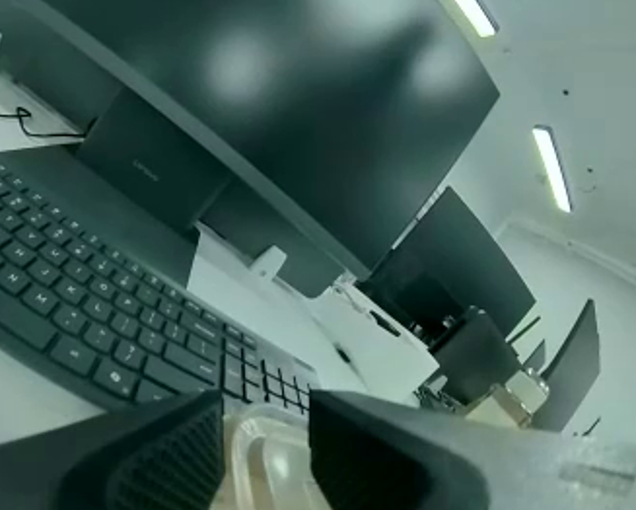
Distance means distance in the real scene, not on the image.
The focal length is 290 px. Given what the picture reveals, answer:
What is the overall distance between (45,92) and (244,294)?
41.8 centimetres

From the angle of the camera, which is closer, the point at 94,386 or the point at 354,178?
the point at 94,386

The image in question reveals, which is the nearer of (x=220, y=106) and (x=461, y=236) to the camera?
(x=220, y=106)

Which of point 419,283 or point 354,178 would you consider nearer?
point 354,178

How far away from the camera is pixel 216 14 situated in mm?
203

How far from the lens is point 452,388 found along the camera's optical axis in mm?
816

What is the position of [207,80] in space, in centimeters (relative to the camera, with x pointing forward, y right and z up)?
(22.0, -9.2, 15.3)

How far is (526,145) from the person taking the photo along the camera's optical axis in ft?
9.734

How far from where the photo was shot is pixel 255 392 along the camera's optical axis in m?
0.200

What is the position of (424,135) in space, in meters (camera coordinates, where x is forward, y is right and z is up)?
(0.317, 0.124, 0.134)

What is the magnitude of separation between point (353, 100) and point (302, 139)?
67mm

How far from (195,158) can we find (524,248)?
4374 mm

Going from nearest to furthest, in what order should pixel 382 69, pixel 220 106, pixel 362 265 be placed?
pixel 220 106, pixel 382 69, pixel 362 265

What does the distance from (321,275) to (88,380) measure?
42.8 centimetres

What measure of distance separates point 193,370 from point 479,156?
13.077 ft

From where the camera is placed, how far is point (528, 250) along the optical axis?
356.6cm

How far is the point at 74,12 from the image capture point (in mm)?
153

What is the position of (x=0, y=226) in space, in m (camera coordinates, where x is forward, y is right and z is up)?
(0.111, -0.182, 0.015)

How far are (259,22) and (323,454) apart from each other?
0.311 m

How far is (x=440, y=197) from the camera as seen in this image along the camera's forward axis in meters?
0.817

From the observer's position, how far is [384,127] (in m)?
0.295

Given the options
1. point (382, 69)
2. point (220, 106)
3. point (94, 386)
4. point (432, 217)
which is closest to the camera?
point (94, 386)

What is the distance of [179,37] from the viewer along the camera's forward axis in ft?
0.652
